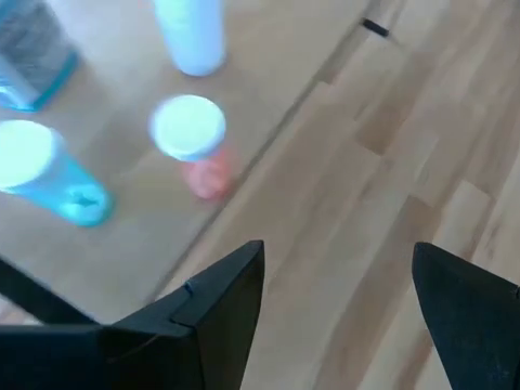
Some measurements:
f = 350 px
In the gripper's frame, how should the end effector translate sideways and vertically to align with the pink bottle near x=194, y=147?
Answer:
The in-plane displacement from the gripper axis to the pink bottle near x=194, y=147 amounts to 56 mm left and 28 mm up.
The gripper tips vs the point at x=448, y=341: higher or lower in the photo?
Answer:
The gripper tips are higher in the photo.
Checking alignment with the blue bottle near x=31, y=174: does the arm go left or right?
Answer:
Easy: left.
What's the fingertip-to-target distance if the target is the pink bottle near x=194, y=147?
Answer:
The fingertips are 72 mm from the pink bottle near x=194, y=147.
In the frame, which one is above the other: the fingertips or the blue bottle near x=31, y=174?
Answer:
In the frame, the blue bottle near x=31, y=174 is above the fingertips.
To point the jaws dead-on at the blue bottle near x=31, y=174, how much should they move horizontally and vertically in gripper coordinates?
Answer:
The in-plane displacement from the gripper axis to the blue bottle near x=31, y=174 amounts to 109 mm left and 21 mm up.
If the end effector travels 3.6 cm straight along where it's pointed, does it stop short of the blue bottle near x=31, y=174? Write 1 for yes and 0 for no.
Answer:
0
